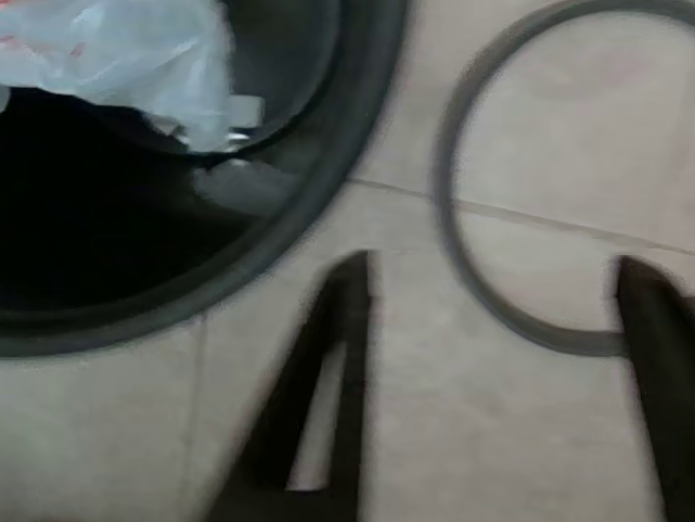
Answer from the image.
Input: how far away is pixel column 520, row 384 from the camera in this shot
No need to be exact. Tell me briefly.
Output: In camera coordinates, pixel column 520, row 384 has a depth of 52 centimetres.
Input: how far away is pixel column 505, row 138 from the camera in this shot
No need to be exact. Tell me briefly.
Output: In camera coordinates, pixel column 505, row 138 has a depth of 47 centimetres.
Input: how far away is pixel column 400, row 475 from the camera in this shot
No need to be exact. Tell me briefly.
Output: In camera coordinates, pixel column 400, row 475 has a depth of 55 centimetres.
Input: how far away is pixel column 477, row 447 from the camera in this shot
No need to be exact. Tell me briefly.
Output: In camera coordinates, pixel column 477, row 447 has a depth of 54 centimetres.
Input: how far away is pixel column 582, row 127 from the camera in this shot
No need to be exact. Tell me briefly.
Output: In camera coordinates, pixel column 582, row 127 has a depth of 46 centimetres.
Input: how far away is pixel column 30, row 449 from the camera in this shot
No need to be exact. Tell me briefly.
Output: In camera coordinates, pixel column 30, row 449 has a depth of 55 centimetres.
